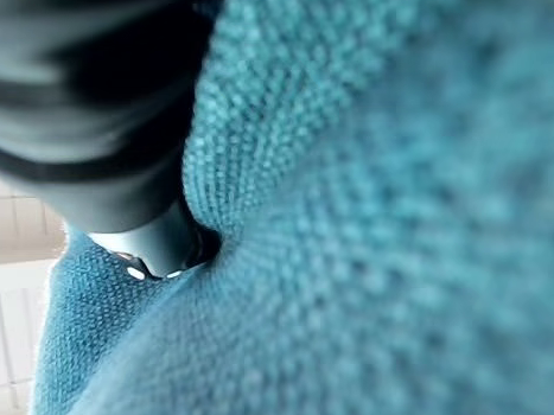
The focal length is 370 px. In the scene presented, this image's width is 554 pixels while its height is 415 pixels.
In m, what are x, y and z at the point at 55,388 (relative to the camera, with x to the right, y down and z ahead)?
(-0.061, 0.050, 0.096)

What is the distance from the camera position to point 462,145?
45 millimetres

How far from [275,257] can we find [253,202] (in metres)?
0.015

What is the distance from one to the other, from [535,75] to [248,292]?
48 mm

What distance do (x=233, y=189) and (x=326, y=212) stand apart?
0.082ft

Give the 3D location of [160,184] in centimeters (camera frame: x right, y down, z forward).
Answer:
(-2.4, -0.5, 7.4)

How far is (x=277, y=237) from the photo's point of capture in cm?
6.3

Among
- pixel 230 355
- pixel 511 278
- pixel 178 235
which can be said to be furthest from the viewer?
pixel 178 235

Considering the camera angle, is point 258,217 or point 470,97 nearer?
point 470,97

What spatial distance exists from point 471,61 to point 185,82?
4.0 centimetres

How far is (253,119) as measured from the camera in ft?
0.199

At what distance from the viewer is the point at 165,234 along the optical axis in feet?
0.271

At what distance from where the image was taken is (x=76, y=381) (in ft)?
0.307

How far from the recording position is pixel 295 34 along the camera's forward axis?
51 millimetres

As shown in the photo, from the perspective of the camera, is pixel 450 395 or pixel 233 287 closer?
pixel 450 395

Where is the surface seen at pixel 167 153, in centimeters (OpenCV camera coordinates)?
(-2.1, -1.0, 7.0)

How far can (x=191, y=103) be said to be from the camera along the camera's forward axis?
0.065 metres

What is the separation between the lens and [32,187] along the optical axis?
70mm

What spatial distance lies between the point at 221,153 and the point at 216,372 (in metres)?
0.038

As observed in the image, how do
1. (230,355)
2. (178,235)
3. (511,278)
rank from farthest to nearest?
(178,235)
(230,355)
(511,278)

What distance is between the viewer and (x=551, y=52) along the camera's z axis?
0.042m

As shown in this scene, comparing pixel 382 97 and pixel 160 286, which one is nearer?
pixel 382 97

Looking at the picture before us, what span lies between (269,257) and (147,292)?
0.048m
